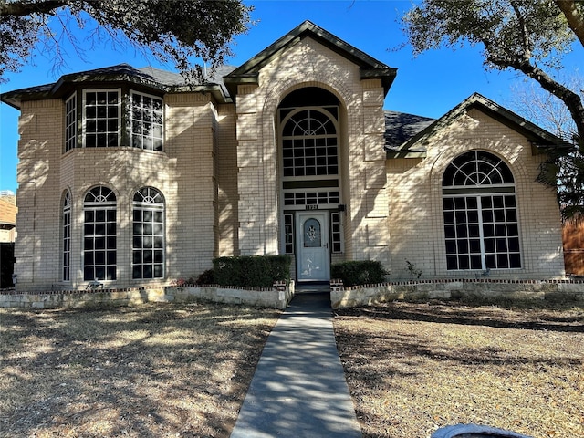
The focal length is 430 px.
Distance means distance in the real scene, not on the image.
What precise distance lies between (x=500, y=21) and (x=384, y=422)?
1159 cm

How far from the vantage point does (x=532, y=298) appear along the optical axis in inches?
412

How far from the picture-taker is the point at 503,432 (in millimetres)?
2617

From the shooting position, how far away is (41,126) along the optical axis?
511 inches

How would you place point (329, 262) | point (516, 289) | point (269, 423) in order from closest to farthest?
point (269, 423)
point (516, 289)
point (329, 262)

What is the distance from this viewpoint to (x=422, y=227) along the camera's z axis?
12.3m

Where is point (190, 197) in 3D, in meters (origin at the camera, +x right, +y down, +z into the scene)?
(-3.04, -0.64, 12.81)

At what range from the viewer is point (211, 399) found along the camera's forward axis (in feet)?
14.3

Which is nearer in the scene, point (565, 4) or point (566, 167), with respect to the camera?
point (565, 4)

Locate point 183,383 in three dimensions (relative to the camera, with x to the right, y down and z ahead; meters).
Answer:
(-1.19, 1.82, 4.73)

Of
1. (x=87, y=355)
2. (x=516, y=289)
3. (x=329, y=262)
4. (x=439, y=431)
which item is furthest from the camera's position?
(x=329, y=262)

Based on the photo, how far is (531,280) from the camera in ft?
35.7

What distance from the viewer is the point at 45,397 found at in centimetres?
436

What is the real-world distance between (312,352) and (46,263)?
990 centimetres

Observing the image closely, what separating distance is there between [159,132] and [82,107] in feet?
7.04

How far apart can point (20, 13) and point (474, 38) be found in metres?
11.0

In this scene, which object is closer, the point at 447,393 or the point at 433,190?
the point at 447,393

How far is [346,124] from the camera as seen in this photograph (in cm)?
1209

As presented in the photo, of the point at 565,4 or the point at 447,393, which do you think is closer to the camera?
the point at 447,393

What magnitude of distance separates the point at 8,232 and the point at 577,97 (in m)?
26.5

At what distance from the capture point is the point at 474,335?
23.1 feet

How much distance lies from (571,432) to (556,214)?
10.0m

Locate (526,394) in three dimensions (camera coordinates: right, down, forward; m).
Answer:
(2.41, 1.81, 4.42)
